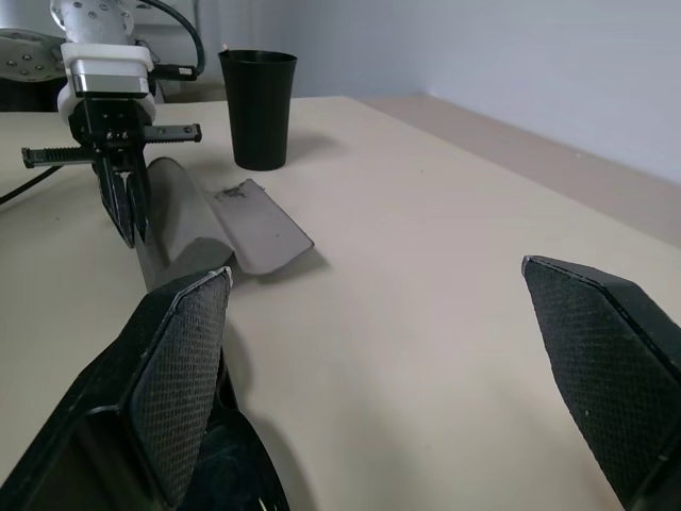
Measured in 3D, the distance from the spot at pixel x=233, y=198 to the spot at pixel x=572, y=388 is 352 millimeters.
Measured in 3D, the distance from the spot at pixel x=661, y=491 to the spot at pixel x=575, y=384 is 22 millimeters.
Measured in 3D, the distance from the spot at pixel x=346, y=464 to the spot at pixel x=237, y=353 is 90 millimeters.
Seen from the camera, the spot at pixel x=661, y=491 lies at a depth of 60 millimeters.
The z-distance from the camera to the spot at pixel x=237, y=353 is 246 millimeters.
Between the spot at pixel x=233, y=198 and the spot at pixel x=575, y=384, the object deeper in the scene is the spot at pixel x=233, y=198.
From the lens, the spot at pixel x=143, y=473 is about 61 millimeters away.
